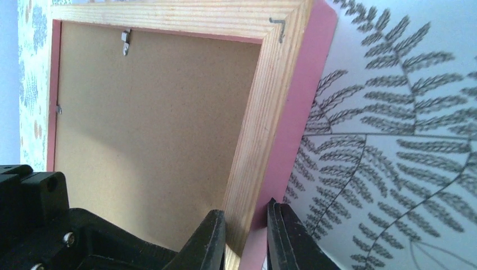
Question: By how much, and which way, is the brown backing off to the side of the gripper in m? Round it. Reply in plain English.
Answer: Probably 0.06m left.

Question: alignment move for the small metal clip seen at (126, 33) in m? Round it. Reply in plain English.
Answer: Just 0.09m left and 0.06m up.

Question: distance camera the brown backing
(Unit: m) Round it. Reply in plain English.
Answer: 0.16m from the camera.

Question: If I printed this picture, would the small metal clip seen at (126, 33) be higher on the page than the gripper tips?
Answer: Yes.

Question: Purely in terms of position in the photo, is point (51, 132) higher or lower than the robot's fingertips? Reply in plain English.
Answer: In the photo, point (51, 132) appears higher than the robot's fingertips.

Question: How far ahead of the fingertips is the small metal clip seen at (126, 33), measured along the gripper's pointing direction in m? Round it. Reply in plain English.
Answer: Close to 0.12m.

